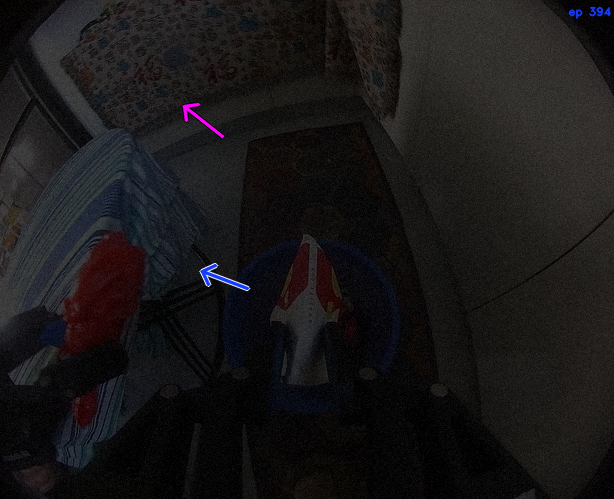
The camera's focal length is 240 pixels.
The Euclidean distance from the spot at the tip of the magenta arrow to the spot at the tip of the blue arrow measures 0.648 meters.
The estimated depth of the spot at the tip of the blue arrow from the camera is 0.659 meters.
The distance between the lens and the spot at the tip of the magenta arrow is 0.669 meters.
